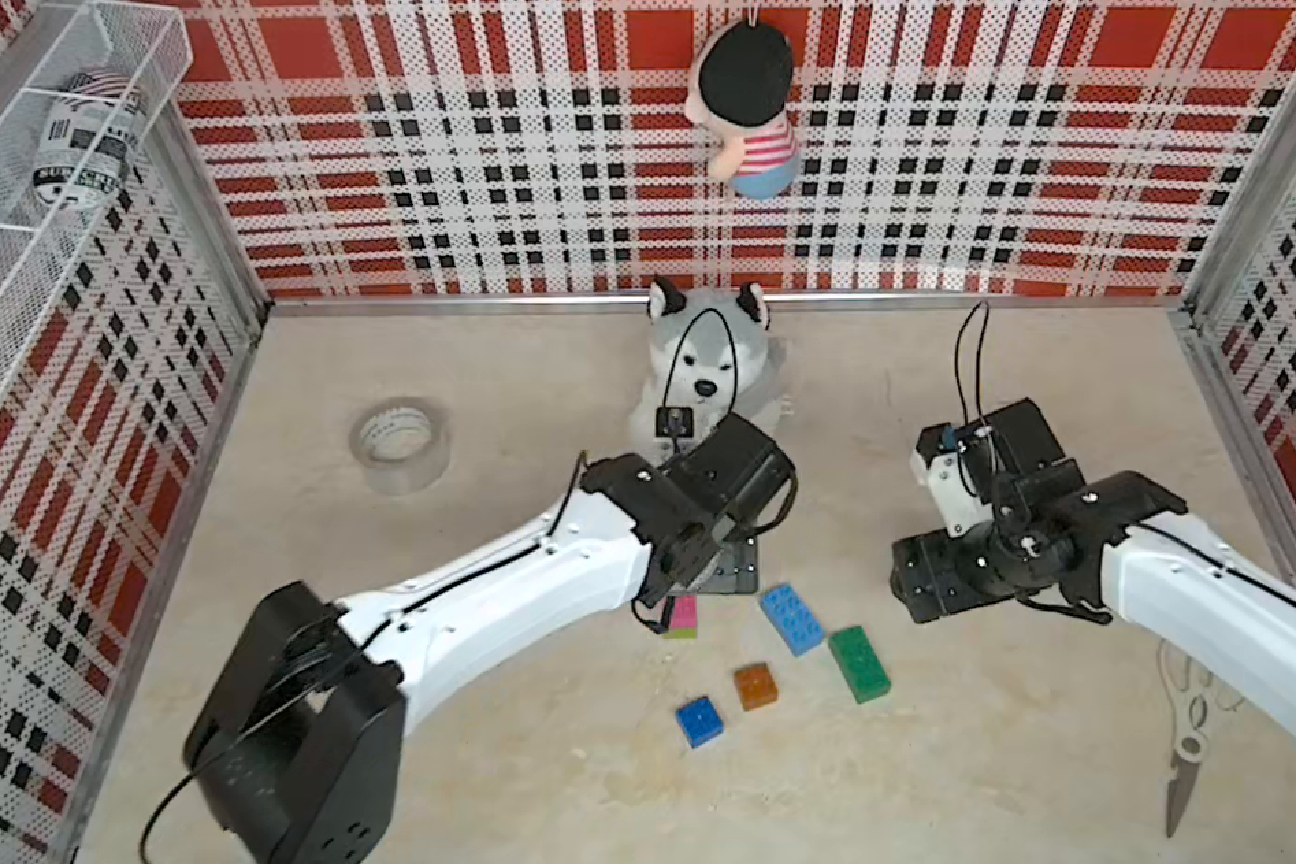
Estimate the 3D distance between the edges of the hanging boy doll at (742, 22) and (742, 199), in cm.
16.9
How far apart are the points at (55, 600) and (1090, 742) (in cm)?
93.2
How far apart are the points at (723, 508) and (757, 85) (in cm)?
46.4
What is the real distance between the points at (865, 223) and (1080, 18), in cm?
33.0
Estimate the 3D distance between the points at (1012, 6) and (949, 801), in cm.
75.1
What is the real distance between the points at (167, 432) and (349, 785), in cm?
77.9
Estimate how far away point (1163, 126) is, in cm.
109.7
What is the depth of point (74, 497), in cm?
93.1
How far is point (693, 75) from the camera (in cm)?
94.5
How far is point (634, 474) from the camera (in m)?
0.634
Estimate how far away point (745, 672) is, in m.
0.924
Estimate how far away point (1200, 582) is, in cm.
55.3
